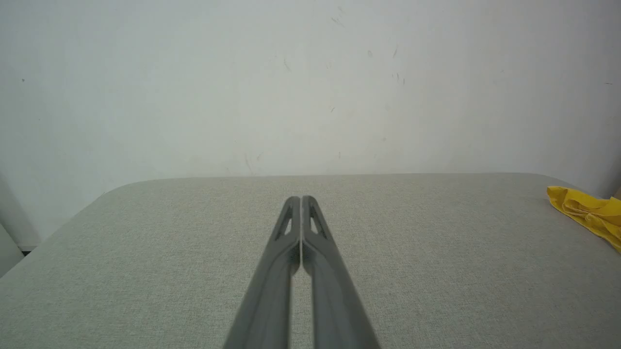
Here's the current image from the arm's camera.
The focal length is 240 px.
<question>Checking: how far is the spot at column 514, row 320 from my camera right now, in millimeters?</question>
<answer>227</answer>
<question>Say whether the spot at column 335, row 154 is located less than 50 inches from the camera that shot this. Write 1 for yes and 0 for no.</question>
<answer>1</answer>
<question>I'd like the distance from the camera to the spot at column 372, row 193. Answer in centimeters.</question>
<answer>43</answer>
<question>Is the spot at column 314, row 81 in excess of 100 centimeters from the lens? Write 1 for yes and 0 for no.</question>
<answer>0</answer>
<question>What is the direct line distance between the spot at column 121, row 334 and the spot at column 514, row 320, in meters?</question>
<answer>0.38</answer>
